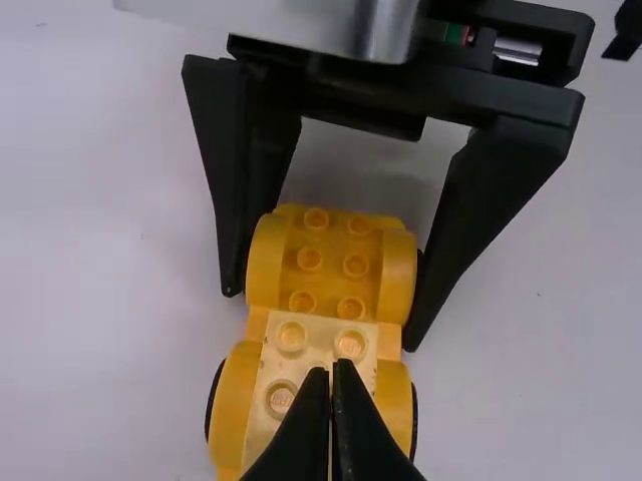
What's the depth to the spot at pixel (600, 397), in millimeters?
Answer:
That's 139 millimeters.
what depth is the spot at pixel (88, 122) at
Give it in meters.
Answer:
The spot at pixel (88, 122) sits about 0.187 meters away.
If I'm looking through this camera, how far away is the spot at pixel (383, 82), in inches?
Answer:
3.9 inches from the camera.
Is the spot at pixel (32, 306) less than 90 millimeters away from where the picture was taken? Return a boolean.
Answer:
False
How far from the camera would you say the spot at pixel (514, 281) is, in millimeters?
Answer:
Estimated at 158 millimeters.
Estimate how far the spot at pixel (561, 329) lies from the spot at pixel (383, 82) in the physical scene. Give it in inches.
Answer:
approx 4.6 inches
